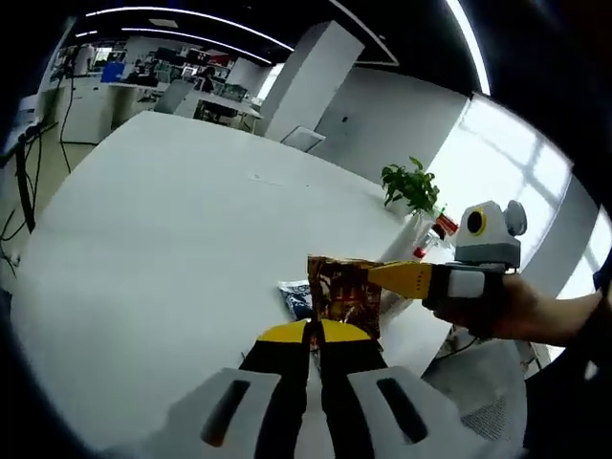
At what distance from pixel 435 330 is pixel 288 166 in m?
0.74

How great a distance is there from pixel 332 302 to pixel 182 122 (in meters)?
0.91

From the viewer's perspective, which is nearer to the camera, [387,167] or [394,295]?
[394,295]

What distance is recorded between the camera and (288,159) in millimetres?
870

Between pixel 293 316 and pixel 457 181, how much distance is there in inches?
102.91

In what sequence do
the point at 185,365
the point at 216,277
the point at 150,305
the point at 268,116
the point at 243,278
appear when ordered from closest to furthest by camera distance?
1. the point at 185,365
2. the point at 150,305
3. the point at 216,277
4. the point at 243,278
5. the point at 268,116

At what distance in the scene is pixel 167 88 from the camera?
4.012 feet

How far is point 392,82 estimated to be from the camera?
2.50m

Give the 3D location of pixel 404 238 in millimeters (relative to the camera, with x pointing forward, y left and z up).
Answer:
(266, -132, -14)

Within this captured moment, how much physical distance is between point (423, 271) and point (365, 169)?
3.00 m

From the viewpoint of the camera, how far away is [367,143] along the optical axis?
9.351 feet

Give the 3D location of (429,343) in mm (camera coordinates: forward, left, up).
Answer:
(319, -249, -241)

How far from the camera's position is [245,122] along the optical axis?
2909mm

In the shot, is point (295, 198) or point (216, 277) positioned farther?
point (295, 198)

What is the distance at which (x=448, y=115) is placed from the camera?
1.94 m

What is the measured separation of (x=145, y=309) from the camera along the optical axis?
145 millimetres

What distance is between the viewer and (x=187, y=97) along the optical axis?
57.62 inches

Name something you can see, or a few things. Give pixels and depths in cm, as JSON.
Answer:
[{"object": "potted green plant", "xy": [411, 186], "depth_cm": 94.2}, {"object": "white table", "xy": [173, 249], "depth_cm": 22.6}]
